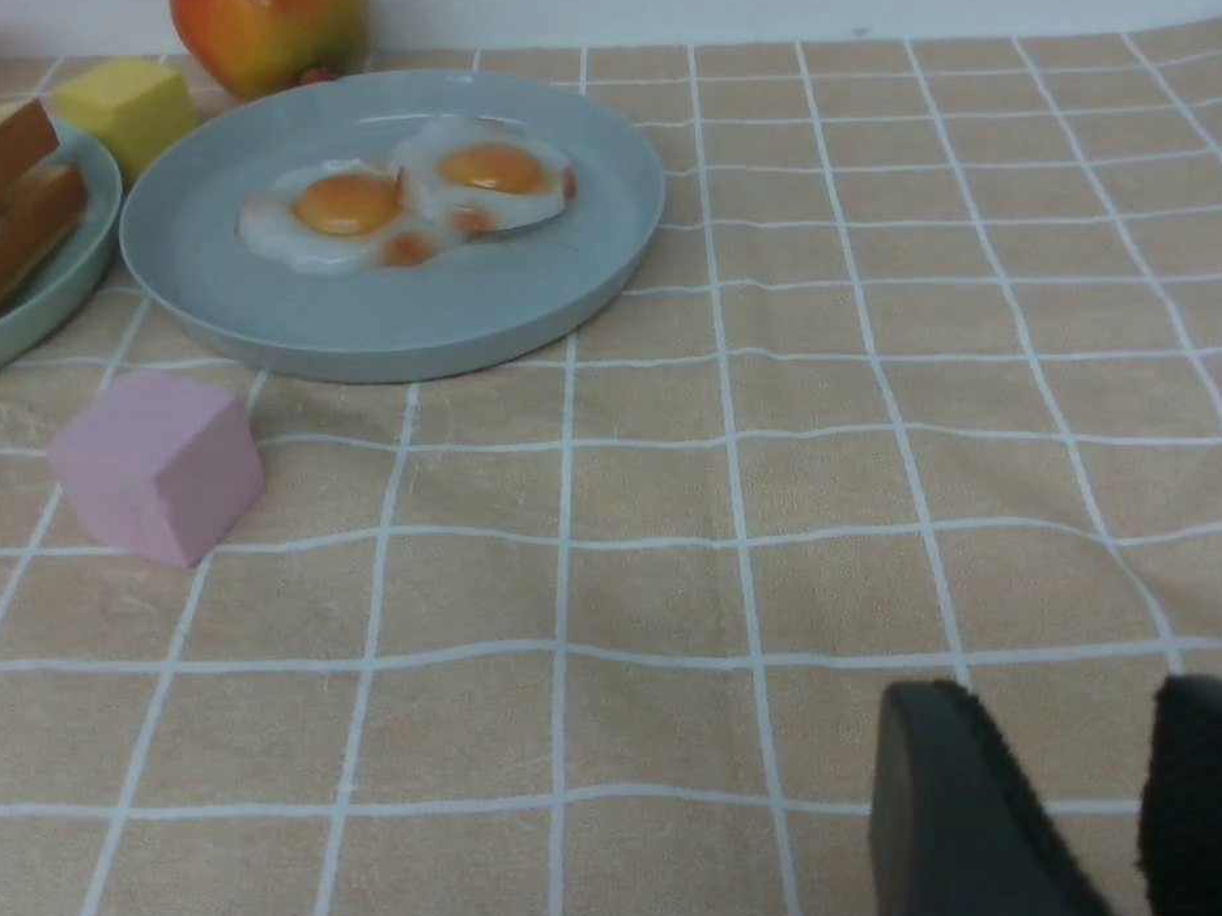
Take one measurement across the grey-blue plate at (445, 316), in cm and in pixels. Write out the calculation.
Actual span ≈ 18.6 cm
Edges: (121, 248), (663, 206)
Span in pixels = √((663 - 121)² + (248 - 206)²) = 544 px
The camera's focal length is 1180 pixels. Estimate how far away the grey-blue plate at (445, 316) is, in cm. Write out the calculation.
Depth = focal length · actual span / span in pixels = 1180 · 18.6 / 544 = 40.3 cm
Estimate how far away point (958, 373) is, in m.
0.363
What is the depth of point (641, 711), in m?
0.276
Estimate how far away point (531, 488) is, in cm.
33.2
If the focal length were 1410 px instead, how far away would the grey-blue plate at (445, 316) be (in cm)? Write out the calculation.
Depth = focal length · actual span / span in pixels = 1410 · 18.6 / 544 = 48.2 cm
